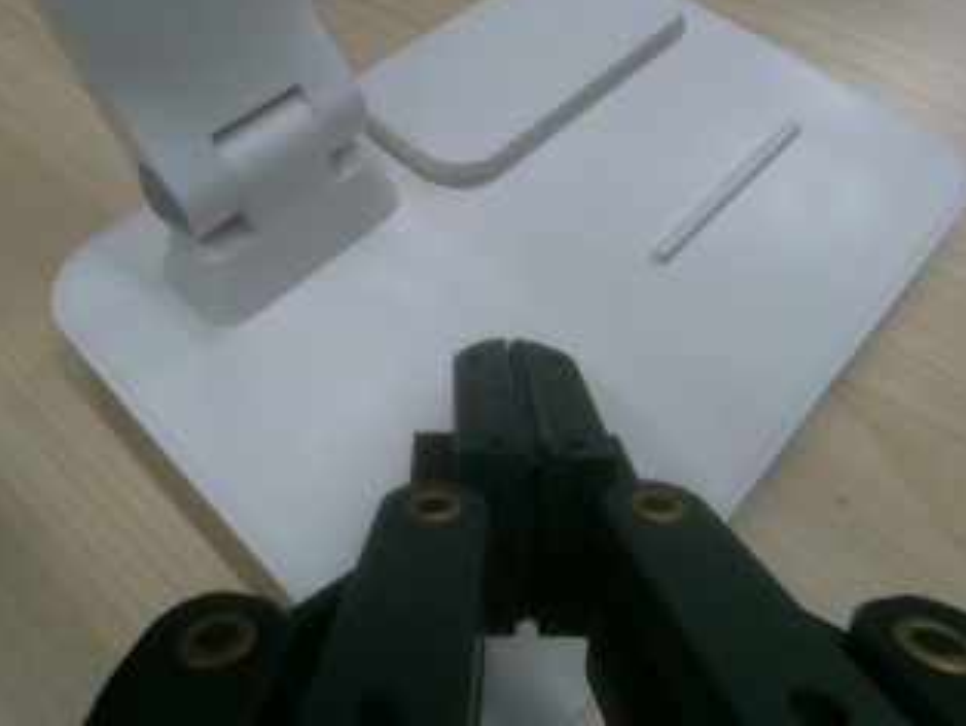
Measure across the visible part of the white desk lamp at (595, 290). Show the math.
True span ≈ 16.7 cm
Opposite edges: (57, 290), (899, 290)
Apparent span = 899 - 57 = 842 px
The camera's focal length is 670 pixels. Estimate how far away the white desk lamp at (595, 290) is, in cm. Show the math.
Distance from the camera = focal length · true span / apparent span = 670 · 16.7 / 842 = 13.3 cm
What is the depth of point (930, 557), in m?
0.12
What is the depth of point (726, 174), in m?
0.15
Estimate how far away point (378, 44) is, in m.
0.20
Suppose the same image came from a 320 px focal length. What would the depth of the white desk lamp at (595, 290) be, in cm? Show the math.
Distance from the camera = focal length · true span / apparent span = 320 · 16.7 / 842 = 6.3 cm
